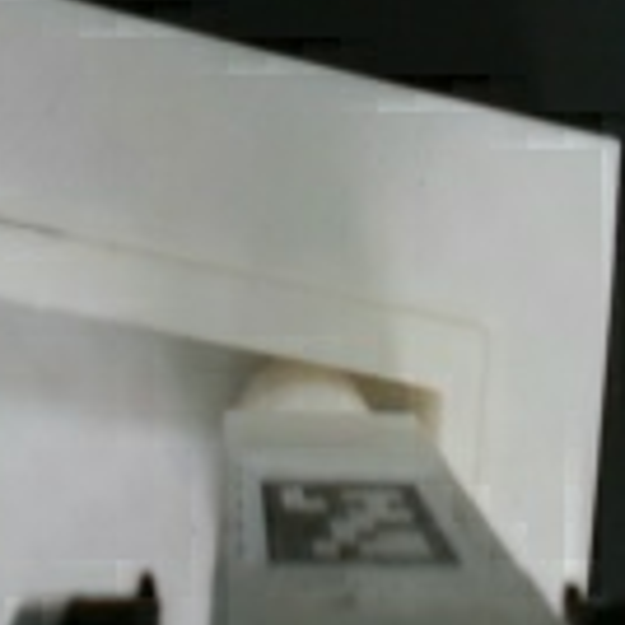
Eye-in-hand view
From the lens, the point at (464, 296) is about 12 centimetres away.
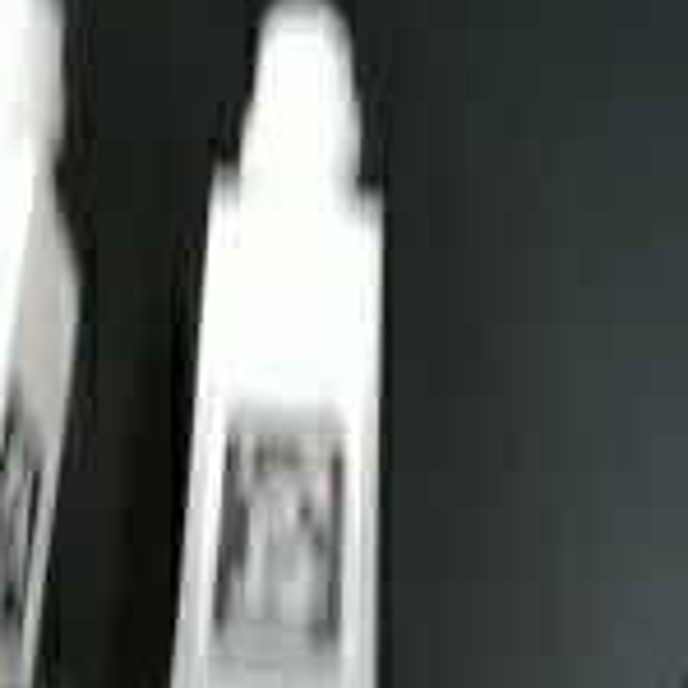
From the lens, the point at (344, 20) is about 17 centimetres away.
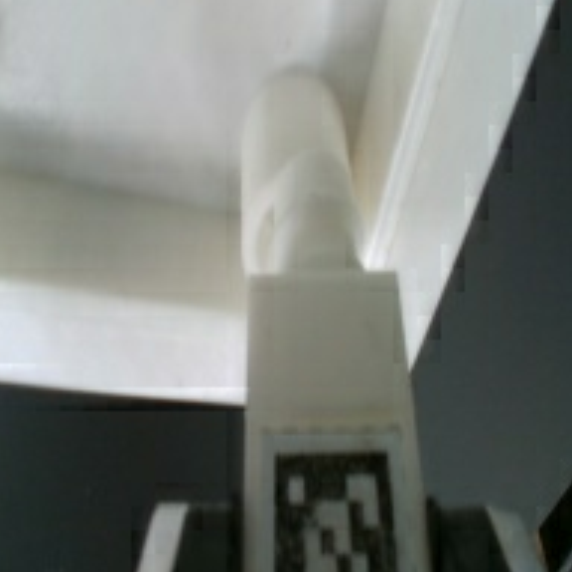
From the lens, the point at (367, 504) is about 7 centimetres away.
